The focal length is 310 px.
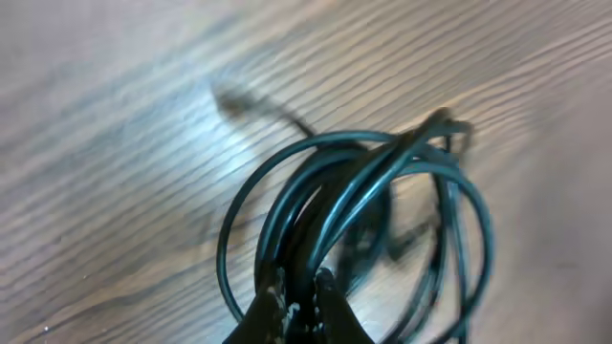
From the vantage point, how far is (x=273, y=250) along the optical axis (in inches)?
4.19

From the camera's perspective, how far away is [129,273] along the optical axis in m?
0.176

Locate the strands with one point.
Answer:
(363, 191)

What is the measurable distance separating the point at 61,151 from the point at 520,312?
37.5 centimetres

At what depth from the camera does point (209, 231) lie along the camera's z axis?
19.2 cm

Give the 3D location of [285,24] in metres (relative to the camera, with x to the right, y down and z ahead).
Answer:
(-0.015, -0.105, 0.219)

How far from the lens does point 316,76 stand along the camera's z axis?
224 millimetres

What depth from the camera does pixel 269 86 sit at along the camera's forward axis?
0.212 m

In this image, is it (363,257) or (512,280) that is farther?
(512,280)

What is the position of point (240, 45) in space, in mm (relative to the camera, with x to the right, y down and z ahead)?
(-44, -85, 206)

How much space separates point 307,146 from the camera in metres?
0.215

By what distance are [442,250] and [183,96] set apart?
21.9 centimetres

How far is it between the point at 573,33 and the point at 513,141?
15.9 centimetres

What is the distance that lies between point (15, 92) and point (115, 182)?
0.067 meters

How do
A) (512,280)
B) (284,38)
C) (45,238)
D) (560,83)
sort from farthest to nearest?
(560,83), (512,280), (284,38), (45,238)

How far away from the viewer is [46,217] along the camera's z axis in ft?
0.538

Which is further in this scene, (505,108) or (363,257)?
(505,108)

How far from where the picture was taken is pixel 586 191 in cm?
32.5
